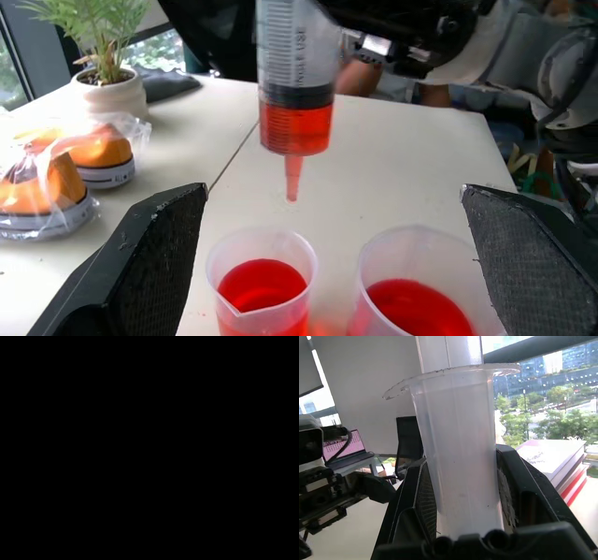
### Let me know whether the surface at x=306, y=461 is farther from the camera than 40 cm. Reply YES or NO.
NO

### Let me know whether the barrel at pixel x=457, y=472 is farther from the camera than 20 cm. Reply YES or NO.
NO

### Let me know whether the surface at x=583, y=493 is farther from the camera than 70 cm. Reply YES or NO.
NO

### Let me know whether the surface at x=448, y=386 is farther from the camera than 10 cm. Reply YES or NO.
NO

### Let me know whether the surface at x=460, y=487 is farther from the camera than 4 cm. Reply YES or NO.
YES

